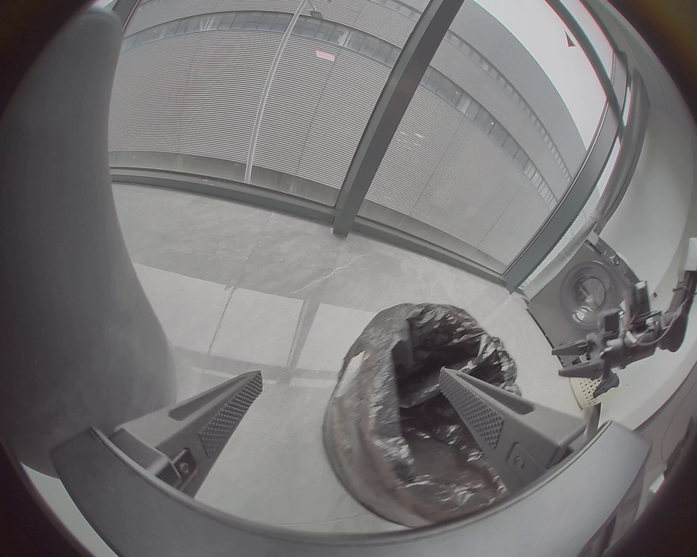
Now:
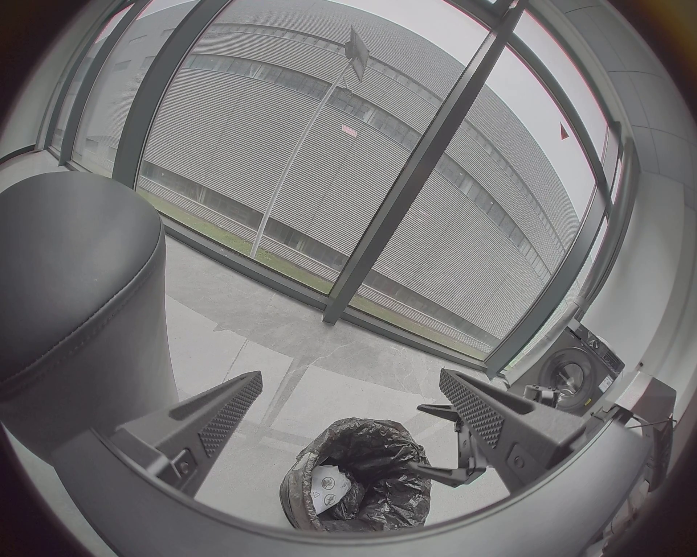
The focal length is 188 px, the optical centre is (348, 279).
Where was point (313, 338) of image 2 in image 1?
[325, 250]
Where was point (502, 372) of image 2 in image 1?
[520, 287]
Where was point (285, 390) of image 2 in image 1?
[303, 305]
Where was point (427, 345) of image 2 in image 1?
[447, 255]
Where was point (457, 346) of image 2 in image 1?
[476, 257]
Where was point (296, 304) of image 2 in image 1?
[299, 219]
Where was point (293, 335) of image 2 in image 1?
[303, 249]
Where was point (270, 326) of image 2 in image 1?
[274, 242]
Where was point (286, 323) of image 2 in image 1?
[292, 238]
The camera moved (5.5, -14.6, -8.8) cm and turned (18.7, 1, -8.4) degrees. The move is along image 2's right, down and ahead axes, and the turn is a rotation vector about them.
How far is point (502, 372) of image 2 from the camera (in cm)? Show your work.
In image 1: (520, 287)
Lens distortion: too large to triangulate
Depth by eye ≈ 130.6 cm
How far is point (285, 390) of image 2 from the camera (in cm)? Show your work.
In image 1: (303, 305)
Lens distortion: too large to triangulate
Depth by eye ≈ 50.2 cm
